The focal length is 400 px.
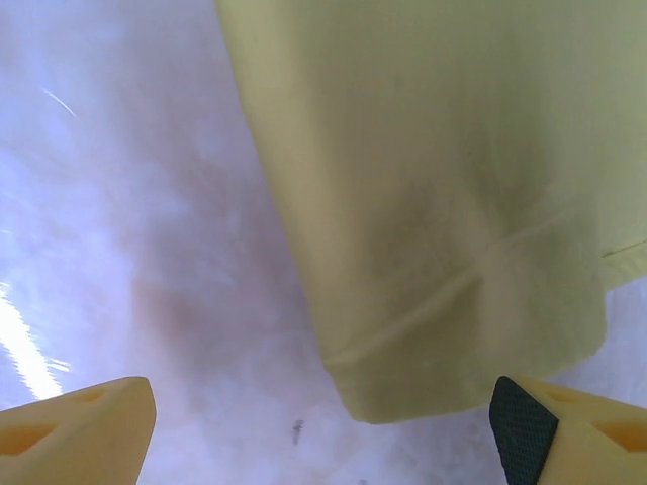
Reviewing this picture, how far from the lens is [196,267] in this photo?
14.4 cm

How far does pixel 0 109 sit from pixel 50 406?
0.092 metres

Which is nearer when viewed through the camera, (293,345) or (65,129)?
(65,129)

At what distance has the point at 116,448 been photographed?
0.080 metres

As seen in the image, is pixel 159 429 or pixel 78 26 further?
pixel 159 429

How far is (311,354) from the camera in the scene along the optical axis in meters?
0.168

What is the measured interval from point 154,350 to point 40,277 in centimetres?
4.4

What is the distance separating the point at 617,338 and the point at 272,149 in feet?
0.791

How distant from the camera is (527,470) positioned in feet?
0.266

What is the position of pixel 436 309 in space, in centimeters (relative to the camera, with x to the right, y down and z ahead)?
(4.8, 2.7, 16.9)

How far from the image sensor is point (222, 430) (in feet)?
0.526

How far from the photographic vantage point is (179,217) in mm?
138

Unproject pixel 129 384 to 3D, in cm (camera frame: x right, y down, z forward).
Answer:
(-4.3, 3.0, 8.7)

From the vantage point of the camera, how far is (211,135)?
137mm

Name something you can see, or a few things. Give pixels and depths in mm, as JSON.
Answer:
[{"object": "pale worktop", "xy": [131, 202], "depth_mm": 132}]

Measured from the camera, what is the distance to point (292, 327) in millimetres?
162

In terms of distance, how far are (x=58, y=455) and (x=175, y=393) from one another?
9.3 cm
